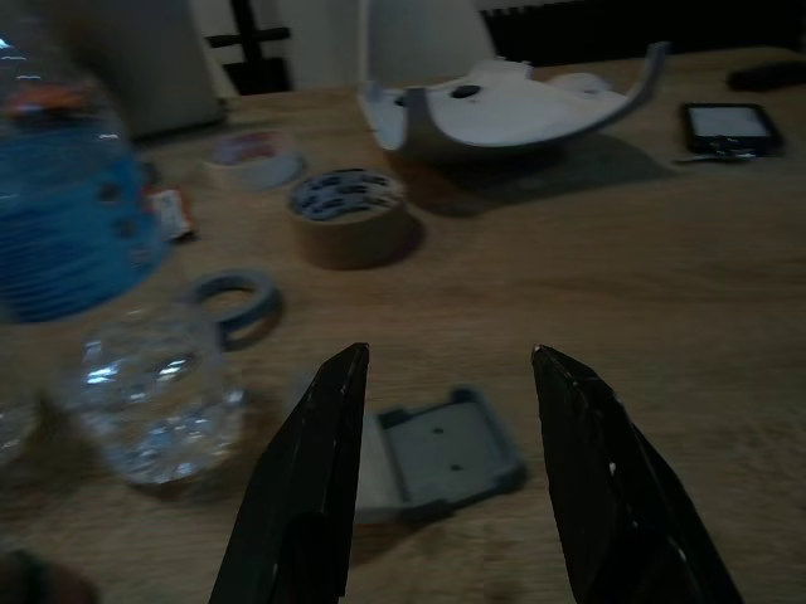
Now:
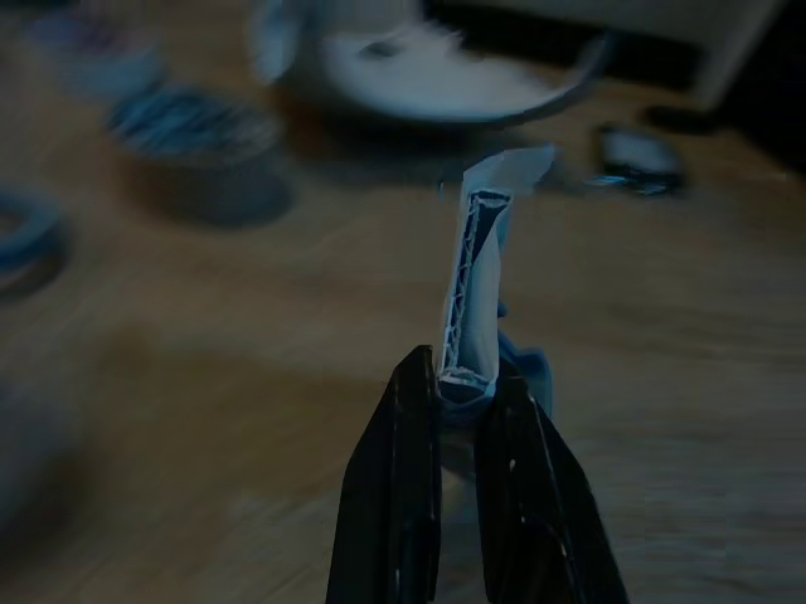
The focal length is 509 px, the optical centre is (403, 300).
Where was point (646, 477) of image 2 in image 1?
[763, 399]
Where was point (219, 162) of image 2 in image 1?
[370, 218]
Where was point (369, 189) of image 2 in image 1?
[482, 213]
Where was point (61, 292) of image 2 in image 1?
[286, 331]
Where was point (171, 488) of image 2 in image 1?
[394, 445]
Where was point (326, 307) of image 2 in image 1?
[470, 310]
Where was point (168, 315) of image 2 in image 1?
[359, 334]
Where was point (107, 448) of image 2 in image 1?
hidden
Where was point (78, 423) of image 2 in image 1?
hidden
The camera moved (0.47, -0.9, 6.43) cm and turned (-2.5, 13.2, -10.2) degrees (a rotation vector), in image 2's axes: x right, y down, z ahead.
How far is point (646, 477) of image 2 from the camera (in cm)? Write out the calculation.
Match in image 1: (763, 399)
Lens distortion: small
Without the rotation = (763, 399) rotated by (2.5, -13.2, 10.2) degrees = (590, 411)
Parallax in y = 411 - 477 = -66 px
Pixels from centre = 411 - 300 = 111 px
Depth = (focal length * move down - pixels from centre * move ahead) / parallax = (509 * (-0.9) - 111 * 6.43) / (-66) = (-458.1 - 713.73) / (-66) = -1171.83 / (-66) = 17.8 cm
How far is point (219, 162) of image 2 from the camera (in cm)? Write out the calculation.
Match in image 1: (370, 218)
Lens distortion: small
Without the rotation = (370, 218) rotated by (2.5, -13.2, 10.2) degrees = (266, 176)
Parallax in x = 266 - 219 = 47 px
Pixels from centre = 266 - 403 = -137 px
Depth = (focal length * move right - pixels from centre * move ahead) / parallax = (509 * 0.47 - (-137) * 6.43) / 47 = (239.23 - (-880.91)) / 47 = 1120.14 / 47 = 23.8 cm
